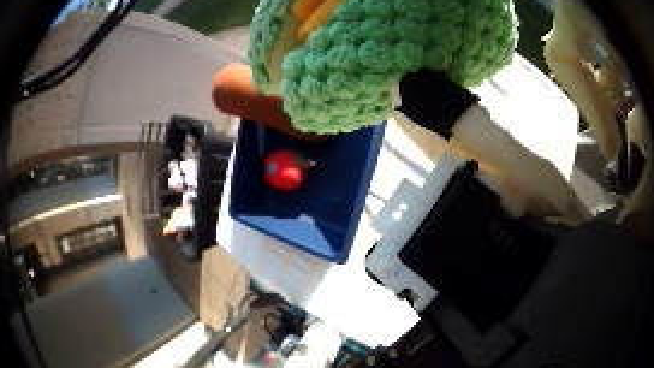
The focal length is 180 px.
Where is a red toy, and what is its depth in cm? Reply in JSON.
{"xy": [287, 171], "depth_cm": 29.6}
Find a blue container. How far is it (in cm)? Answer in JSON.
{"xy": [316, 210], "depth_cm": 36.3}
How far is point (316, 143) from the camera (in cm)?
34.0
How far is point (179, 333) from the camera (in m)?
2.067
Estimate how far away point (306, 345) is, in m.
0.369
